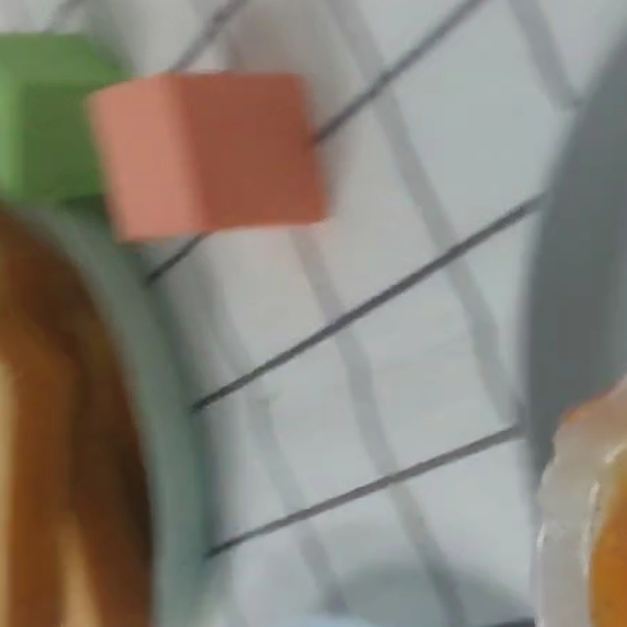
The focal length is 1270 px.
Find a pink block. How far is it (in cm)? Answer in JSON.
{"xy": [204, 135], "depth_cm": 27.1}
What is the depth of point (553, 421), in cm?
22.7
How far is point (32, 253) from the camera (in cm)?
36.1
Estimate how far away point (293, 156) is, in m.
0.29
